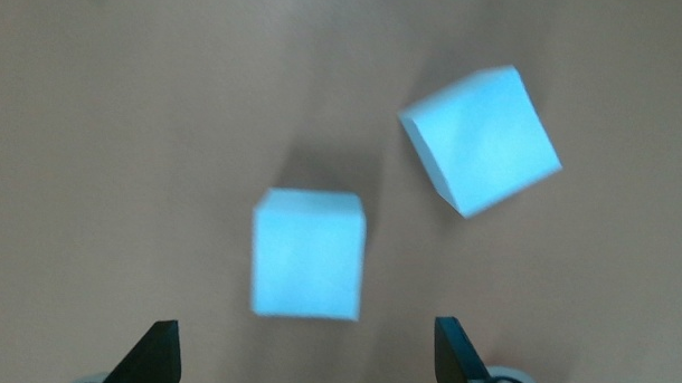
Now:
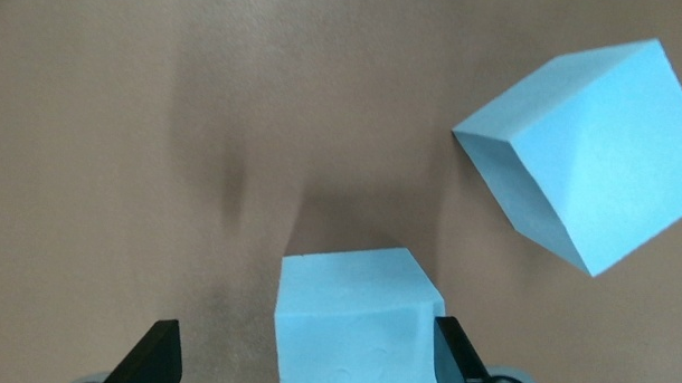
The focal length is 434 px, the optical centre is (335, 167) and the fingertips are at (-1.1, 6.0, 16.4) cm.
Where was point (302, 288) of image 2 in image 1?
[277, 202]
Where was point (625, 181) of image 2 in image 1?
[490, 158]
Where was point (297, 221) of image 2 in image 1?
[284, 166]
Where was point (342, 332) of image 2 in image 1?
[298, 229]
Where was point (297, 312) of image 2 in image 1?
[270, 212]
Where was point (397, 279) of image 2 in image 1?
[342, 207]
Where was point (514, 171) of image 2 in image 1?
[423, 144]
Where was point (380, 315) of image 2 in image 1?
[325, 223]
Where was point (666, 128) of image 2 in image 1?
[519, 127]
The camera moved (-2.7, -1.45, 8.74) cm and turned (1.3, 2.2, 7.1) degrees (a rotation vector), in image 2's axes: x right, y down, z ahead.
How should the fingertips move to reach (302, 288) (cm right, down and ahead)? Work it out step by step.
Same point in image 1: (277, 202)
Lens distortion: small
Corrected for the turn = (277, 202) rotated by (-1.3, -2.2, -7.1) degrees = (265, 220)
Disparity in y = 220 - 288 = -68 px
Pixels from centre = 220 - 167 = 53 px
Depth = (focal length * move down - pixels from centre * move ahead) / disparity = (434 * (-1.45) - 53 * 8.74) / (-68) = (-629.3 - 463.22) / (-68) = -1092.52 / (-68) = 16.1 cm
Right of the camera = (x - centre x) * depth / focal length = (302 - 335) * 16.1 / 434 = -1.2 cm
Down from the camera = (y - centre y) * depth / focal length = (288 - 167) * 16.1 / 434 = 4.5 cm
From the fingertips = (right, down, depth) - fingertips = (-1.2, 4.5, 16.1) - (-1.1, 6.0, 16.4) = (-0.1, -1.5, -0.3) cm
Between the fingers? maybe
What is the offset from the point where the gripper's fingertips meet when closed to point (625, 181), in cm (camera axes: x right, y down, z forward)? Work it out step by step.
Same point in image 1: (490, 158)
Lens distortion: small
Corrected for the turn = (490, 158) rotated by (-1.3, -2.2, -7.1) degrees = (470, 150)
Disparity in x = 470 - 625 = -155 px
Pixels from centre = 470 - 335 = 135 px
Depth = (focal length * move right - pixels from centre * move ahead) / disparity = (434 * (-2.7) - 135 * 8.74) / (-155) = (-1171.8 - 1179.9) / (-155) = -2351.7 / (-155) = 15.2 cm
Right of the camera = (x - centre x) * depth / focal length = (625 - 335) * 15.2 / 434 = 10.2 cm
Down from the camera = (y - centre y) * depth / focal length = (181 - 167) * 15.2 / 434 = 0.5 cm
From the fingertips = (right, down, depth) - fingertips = (10.2, 0.5, 15.2) - (-1.1, 6.0, 16.4) = (11.3, -5.5, -1.2) cm
Between the fingers? no
